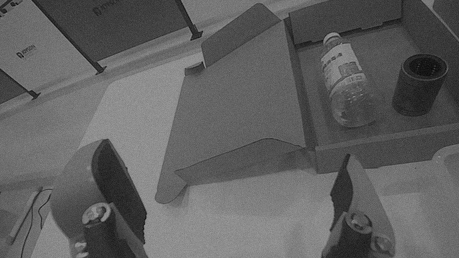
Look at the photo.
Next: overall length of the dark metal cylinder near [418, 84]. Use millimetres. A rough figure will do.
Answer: 83 mm
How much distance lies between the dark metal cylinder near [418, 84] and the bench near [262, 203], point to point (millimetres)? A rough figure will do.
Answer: 251 mm
